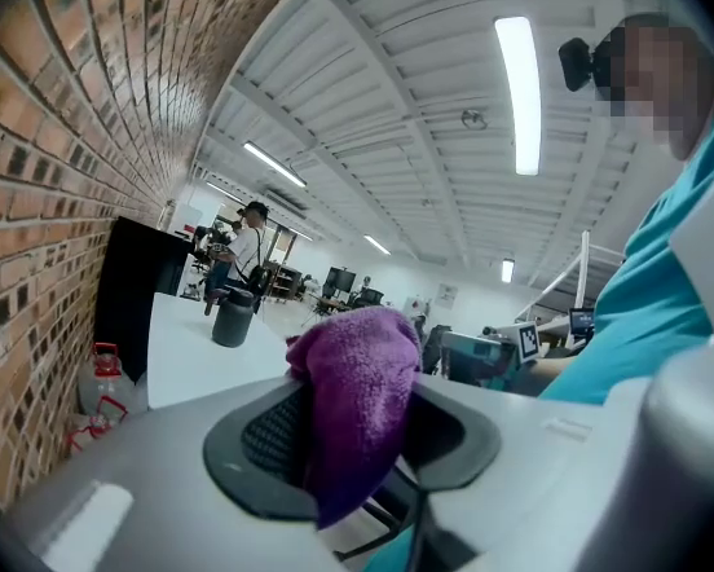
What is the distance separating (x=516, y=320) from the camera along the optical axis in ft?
11.737

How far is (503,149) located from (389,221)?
9.106 feet

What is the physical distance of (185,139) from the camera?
3.769ft

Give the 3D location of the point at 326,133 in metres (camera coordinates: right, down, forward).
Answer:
(-0.374, -1.999, 2.153)

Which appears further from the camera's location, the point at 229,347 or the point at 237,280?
the point at 237,280

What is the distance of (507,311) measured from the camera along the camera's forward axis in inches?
155.82

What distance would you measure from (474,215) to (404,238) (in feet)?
6.622

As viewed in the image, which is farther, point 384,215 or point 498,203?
point 384,215

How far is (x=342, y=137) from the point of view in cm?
216.9

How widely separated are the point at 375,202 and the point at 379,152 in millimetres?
1373

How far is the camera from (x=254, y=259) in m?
1.494

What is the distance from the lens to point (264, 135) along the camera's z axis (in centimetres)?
243.1

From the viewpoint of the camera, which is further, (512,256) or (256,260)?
(512,256)

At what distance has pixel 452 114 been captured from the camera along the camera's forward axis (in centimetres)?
132.6

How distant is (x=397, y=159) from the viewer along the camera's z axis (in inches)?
89.48

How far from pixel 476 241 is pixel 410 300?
84.20 inches

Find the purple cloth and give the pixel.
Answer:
[357,392]

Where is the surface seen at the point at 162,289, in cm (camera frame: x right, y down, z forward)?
(-98.5, 2.6, 73.4)
